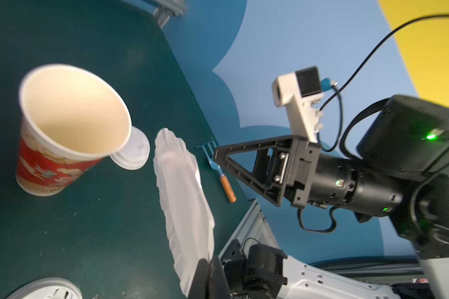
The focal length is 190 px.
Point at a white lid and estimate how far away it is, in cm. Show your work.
Position in the image: (131, 157)
Opposite edges: (121, 167), (146, 135)
Apparent span = sqrt((146 - 121)^2 + (167 - 135)^2) = 41 px
Real span ≈ 7.8 cm
Distance = focal length * real span / apparent span = 190 * 7.8 / 41 = 36.1 cm
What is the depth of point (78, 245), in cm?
26.7
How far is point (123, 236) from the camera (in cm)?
31.5
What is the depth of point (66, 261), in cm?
25.2
